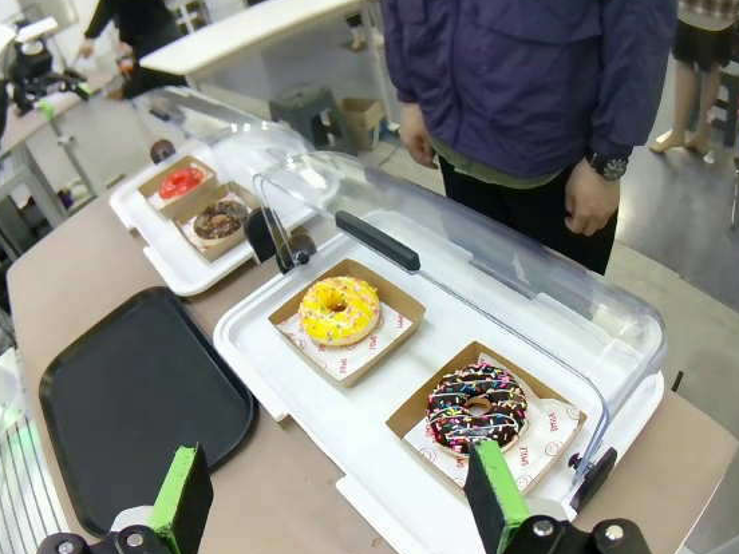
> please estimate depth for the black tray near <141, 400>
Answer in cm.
roughly 55.7 centimeters
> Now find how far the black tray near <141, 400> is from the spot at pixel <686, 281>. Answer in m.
roughly 1.749 meters
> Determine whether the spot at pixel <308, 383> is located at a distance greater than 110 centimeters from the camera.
no
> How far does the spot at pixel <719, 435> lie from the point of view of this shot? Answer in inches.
roughly 14.8 inches
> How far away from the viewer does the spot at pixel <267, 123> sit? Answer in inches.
roughly 24.9 inches
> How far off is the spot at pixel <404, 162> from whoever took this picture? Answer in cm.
roughly 252.3 centimeters
